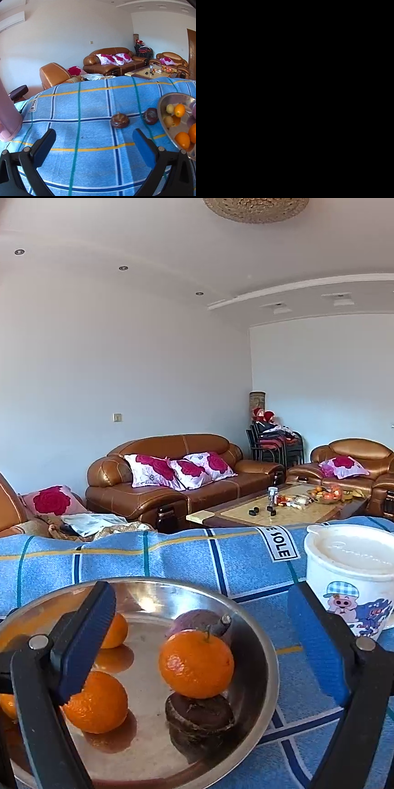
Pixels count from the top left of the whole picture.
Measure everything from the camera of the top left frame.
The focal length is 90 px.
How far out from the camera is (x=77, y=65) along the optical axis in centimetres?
240.9

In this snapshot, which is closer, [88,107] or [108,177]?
[108,177]

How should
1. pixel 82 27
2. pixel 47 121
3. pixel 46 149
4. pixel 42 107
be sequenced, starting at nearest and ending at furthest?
pixel 46 149, pixel 47 121, pixel 42 107, pixel 82 27

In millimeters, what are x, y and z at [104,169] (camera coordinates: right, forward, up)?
(13, 119, -119)

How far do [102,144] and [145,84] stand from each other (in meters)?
0.193

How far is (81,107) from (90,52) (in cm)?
266.3

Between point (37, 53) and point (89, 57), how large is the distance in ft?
4.503

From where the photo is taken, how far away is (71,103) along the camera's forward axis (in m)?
0.241

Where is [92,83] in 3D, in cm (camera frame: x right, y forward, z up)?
(-1.5, 26.1, 4.0)

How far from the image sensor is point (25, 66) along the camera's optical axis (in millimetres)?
1554

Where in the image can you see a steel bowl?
(178, 99)

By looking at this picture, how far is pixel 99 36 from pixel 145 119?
10.060 feet

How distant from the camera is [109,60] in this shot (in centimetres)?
217.9

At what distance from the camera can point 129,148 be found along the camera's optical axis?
0.478 ft

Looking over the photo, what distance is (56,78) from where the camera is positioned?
3.326ft

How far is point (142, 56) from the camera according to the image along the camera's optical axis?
321.0 cm

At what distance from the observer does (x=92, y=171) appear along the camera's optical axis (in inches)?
4.65
